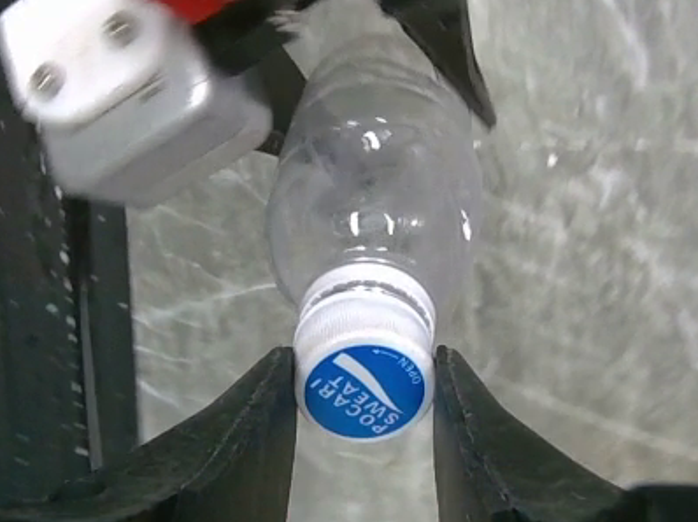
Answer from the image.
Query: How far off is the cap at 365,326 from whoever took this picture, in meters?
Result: The camera sees the cap at 365,326 at a depth of 0.135 m.
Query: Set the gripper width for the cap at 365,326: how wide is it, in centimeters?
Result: A grasp on the cap at 365,326 requires a jaw opening of about 2.7 cm.
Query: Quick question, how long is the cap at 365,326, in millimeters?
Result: The overall length of the cap at 365,326 works out to 38 mm.
